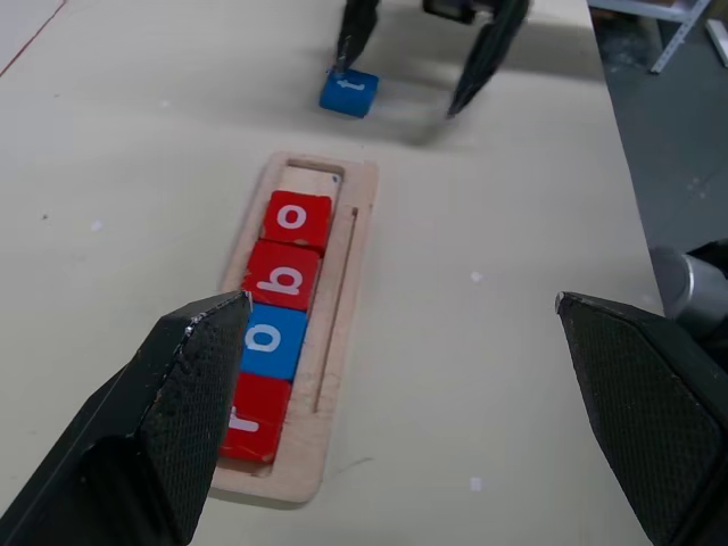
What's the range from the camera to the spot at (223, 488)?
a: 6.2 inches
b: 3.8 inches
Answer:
a
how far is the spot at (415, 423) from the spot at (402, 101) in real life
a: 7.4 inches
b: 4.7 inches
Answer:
a
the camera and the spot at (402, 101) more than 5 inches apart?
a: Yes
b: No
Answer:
a
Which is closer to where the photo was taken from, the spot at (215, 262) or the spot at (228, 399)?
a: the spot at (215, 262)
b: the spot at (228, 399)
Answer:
b
